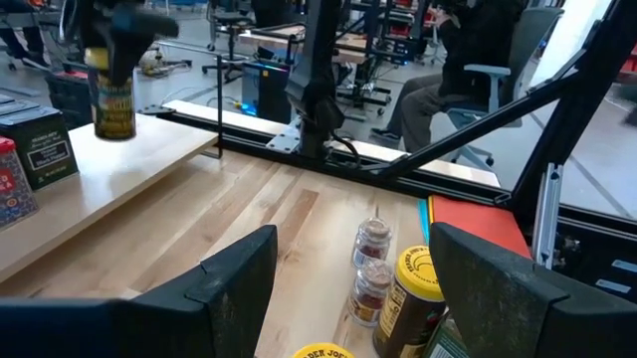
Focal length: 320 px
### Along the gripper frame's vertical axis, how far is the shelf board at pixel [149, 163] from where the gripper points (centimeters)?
Down: 7.5 centimeters.

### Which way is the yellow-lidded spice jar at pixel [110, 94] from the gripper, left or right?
Left.

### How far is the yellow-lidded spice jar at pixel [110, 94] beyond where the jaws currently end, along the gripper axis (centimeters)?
30.6 centimeters.

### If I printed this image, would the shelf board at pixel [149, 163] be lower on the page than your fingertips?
No.

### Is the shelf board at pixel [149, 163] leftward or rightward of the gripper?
Left.

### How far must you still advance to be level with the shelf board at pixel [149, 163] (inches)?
13.3 inches.

